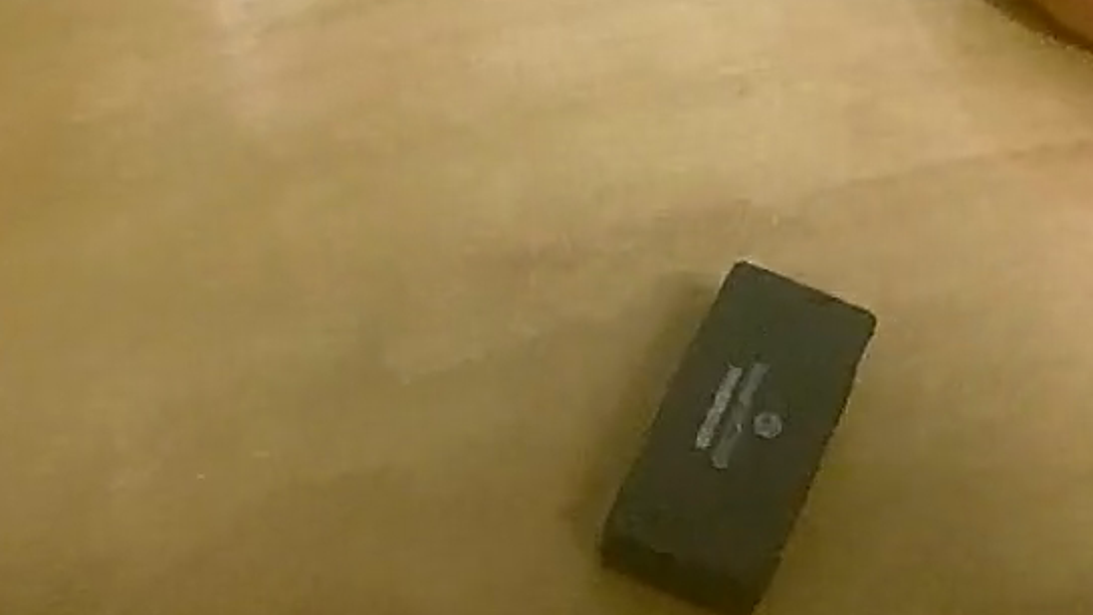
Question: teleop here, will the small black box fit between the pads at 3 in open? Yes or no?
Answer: Yes.

